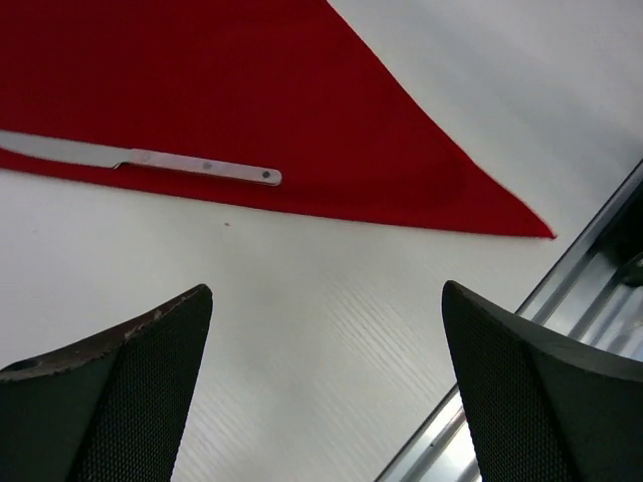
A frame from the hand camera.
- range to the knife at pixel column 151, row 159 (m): 0.307
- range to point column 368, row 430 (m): 0.273
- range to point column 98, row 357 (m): 0.082
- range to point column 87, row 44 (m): 0.334
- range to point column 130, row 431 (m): 0.090
